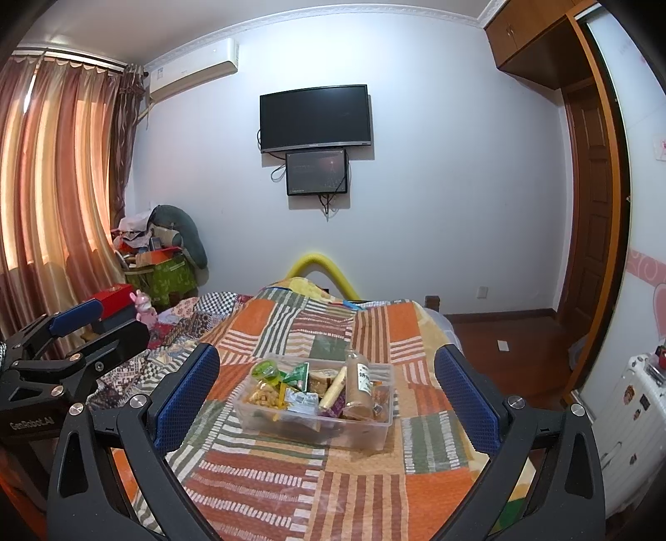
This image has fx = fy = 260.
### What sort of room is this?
It is a bedroom with a patchwork-patterned bed and a screen mounted on the wall.

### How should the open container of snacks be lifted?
Hold it firmly by both sides and keep it level so nothing spills out.

### The point at column 462, row 241 further away than the snack bin near column 375, row 433?
Yes.

### How far into the scene is the point at column 147, row 313, counting from the camera?
1040 mm.

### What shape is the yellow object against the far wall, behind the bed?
A curved arch

